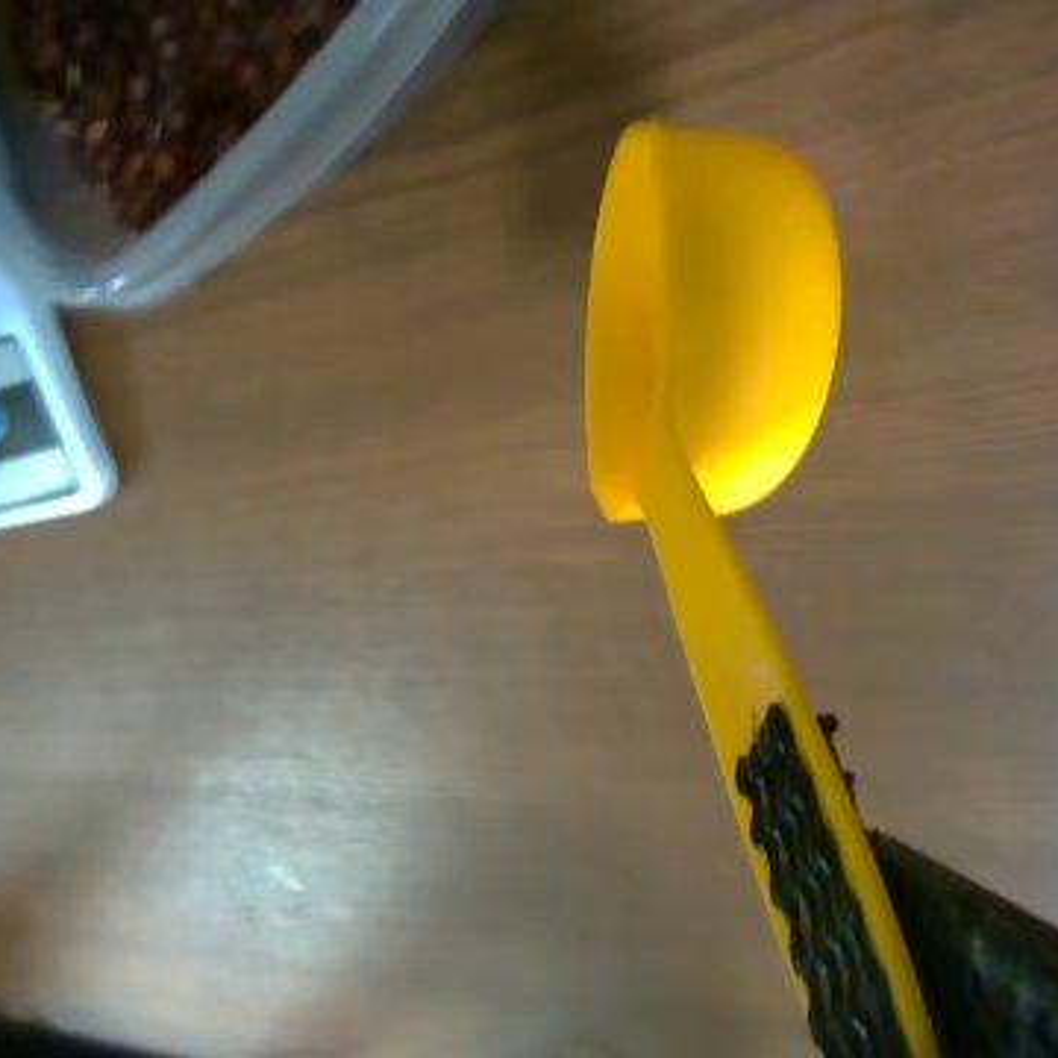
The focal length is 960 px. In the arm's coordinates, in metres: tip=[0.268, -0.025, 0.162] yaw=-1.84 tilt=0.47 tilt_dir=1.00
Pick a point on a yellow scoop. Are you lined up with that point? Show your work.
Yellow scoop: at (715, 280)
Where the gripper would land: (698, 492)
Error right in the image ≈ 0.013 m
Error up in the image ≈ 0.055 m
Image right, in the arm's axes = (cos(yaw), sin(yaw)) = (cos(-1.84), sin(-1.84)) = (-0.266, -0.964)
Image up, in the arm's axes = (-sin(yaw), cos(yaw)) = (0.964, -0.266)
Move = error right × image right + error up × image up = 0.013 × (-0.266, -0.964) + 0.055 × (0.964, -0.266) = (0.050, -0.027) m
New position = tip + move = (0.268, -0.025) + (0.050, -0.027) = (0.318, -0.052) m
Distance to move = √(0.050² + (-0.027)²) = 0.057 m
Lined up (within 0.02 m)? 0.057 ≥ 0.02, so no
